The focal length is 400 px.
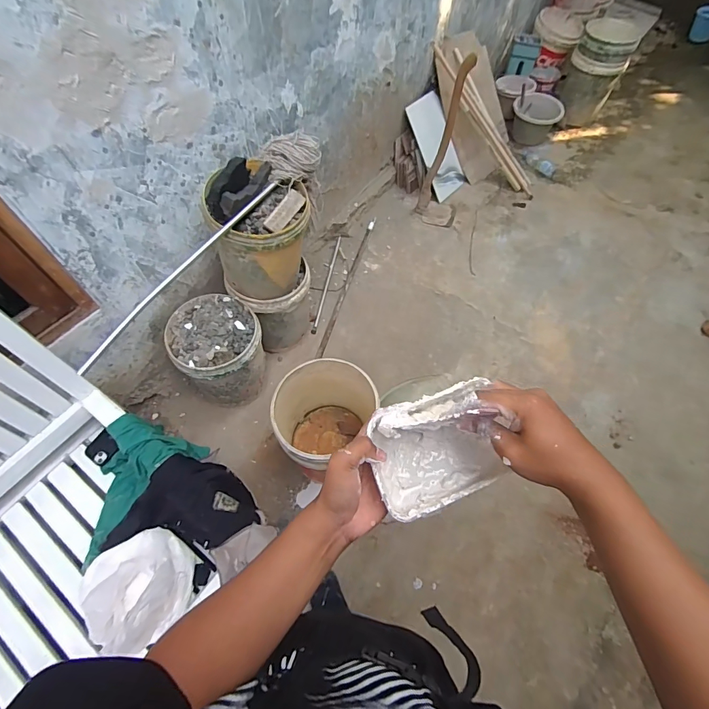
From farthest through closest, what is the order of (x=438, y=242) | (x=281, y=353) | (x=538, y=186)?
1. (x=538, y=186)
2. (x=438, y=242)
3. (x=281, y=353)

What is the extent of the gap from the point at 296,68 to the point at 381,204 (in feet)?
3.352

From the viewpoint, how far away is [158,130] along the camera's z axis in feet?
3.646

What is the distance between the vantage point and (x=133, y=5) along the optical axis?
0.903 meters

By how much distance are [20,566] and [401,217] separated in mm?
2217

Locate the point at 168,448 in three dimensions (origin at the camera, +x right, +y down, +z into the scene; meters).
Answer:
(-0.478, 0.239, 1.020)

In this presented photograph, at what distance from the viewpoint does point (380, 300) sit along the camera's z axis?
200.2 cm

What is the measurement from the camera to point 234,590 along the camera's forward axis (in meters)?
0.386

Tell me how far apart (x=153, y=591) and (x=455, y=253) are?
1937 mm

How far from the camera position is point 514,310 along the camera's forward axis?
1984 millimetres

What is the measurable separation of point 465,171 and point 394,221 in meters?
0.630

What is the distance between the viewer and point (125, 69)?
96.4cm

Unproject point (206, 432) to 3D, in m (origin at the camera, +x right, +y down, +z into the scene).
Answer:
(-0.594, 0.312, 1.600)

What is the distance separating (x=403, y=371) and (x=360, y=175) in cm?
113.0

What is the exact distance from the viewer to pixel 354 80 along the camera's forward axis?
1681 mm

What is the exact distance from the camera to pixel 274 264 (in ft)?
4.319

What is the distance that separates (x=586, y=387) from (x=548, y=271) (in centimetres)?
69.3

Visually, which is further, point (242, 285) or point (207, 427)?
point (207, 427)

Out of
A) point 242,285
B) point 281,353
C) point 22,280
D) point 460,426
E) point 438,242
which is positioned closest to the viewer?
point 460,426

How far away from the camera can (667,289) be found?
209.2 centimetres

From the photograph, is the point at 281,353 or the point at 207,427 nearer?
the point at 207,427

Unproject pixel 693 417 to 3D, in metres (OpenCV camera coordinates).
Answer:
(1.420, 0.260, 1.670)
